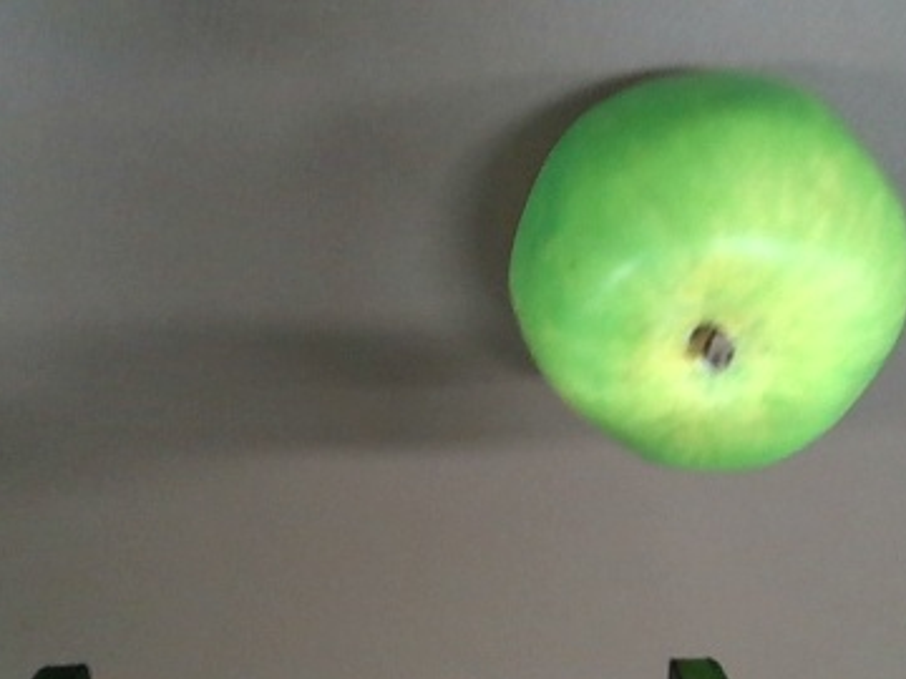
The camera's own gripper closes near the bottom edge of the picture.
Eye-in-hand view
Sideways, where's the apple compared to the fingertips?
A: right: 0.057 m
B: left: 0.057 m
A: right: 0.057 m
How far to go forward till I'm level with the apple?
0.015 m
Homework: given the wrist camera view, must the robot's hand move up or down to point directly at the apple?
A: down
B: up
B: up
